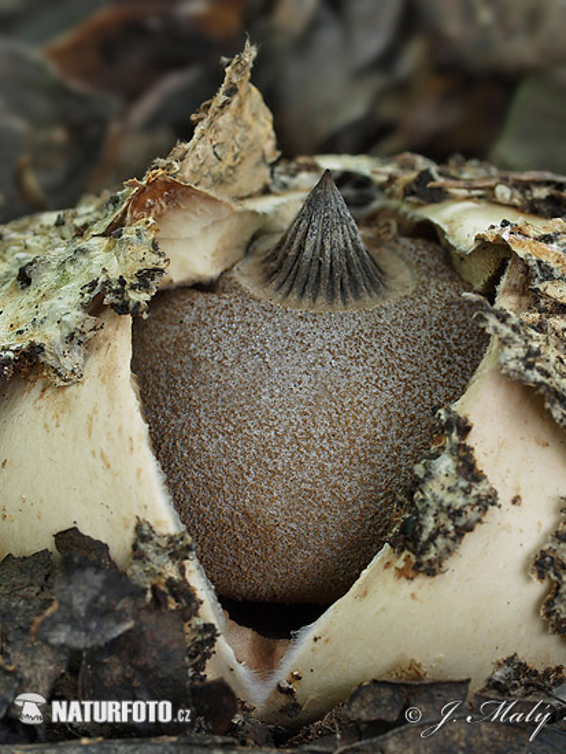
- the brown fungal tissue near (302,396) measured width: 2.2 cm.
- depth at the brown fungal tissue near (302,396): 8.1 cm.
